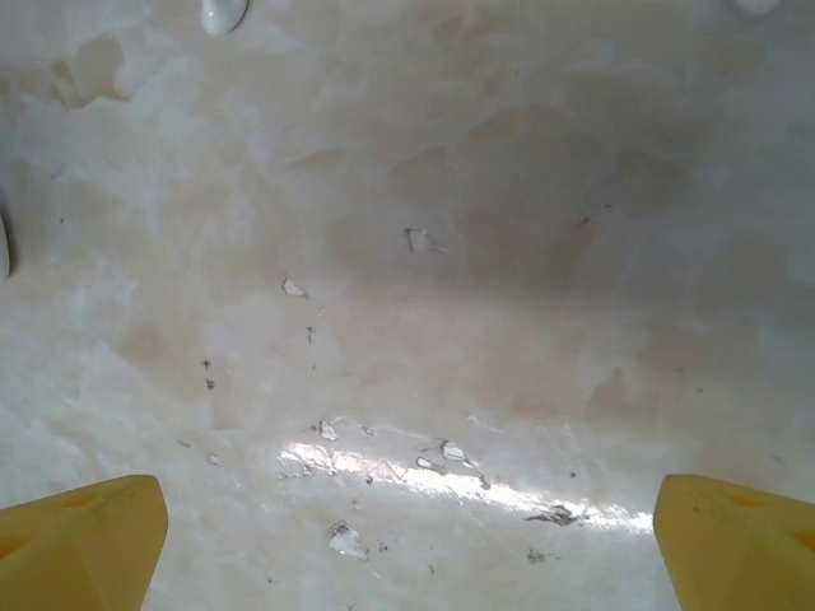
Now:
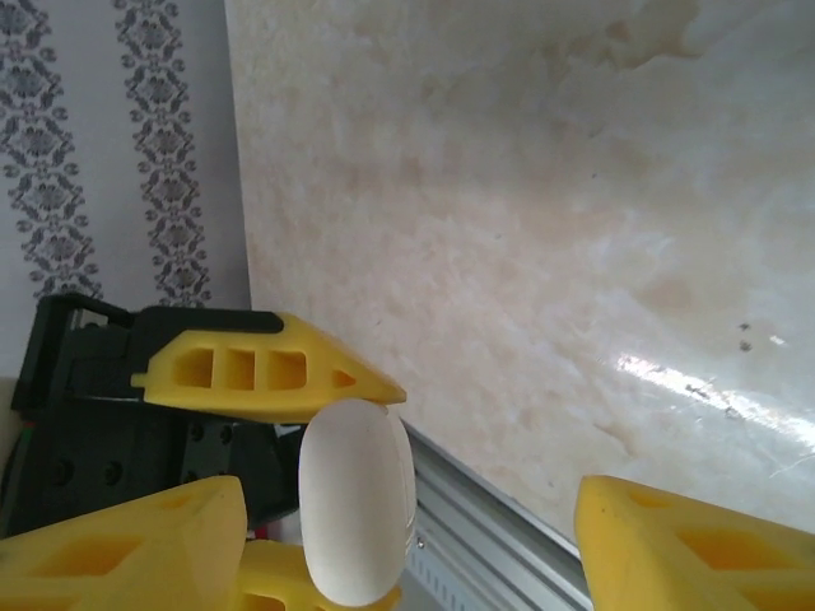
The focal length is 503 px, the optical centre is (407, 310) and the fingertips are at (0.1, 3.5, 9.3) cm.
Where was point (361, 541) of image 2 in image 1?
out of view
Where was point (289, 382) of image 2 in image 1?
out of view
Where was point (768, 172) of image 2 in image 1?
[197, 208]
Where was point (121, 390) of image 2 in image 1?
out of view
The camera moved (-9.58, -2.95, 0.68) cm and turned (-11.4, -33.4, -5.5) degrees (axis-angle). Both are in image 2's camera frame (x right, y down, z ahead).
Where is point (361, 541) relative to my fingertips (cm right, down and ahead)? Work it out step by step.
Same point in image 1: out of view, so can't triangulate
Depth by eye ≈ 10.4 cm
Right of the camera = (x - centre x) · depth / focal length = (361 - 407) · 10.4 / 503 = -1.0 cm
Down from the camera = (y - centre y) · depth / focal length = (541 - 310) · 10.4 / 503 = 4.8 cm
Offset = (right, down, depth) - fingertips = (-1.0, 4.8, 10.4) - (0.1, 3.5, 9.3) = (-1.1, 1.3, 1.1) cm
Between the fingers? maybe
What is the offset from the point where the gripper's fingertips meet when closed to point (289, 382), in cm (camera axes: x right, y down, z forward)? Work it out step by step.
Same point in image 1: out of view, so can't triangulate
Depth by eye ≈ 13.3 cm
Right of the camera = (x - centre x) · depth / focal length = (289 - 407) · 13.3 / 503 = -3.1 cm
Down from the camera = (y - centre y) · depth / focal length = (382 - 310) · 13.3 / 503 = 1.9 cm
Offset = (right, down, depth) - fingertips = (-3.1, 1.9, 13.3) - (0.1, 3.5, 9.3) = (-3.2, -1.6, 4.0) cm
Between the fingers? no
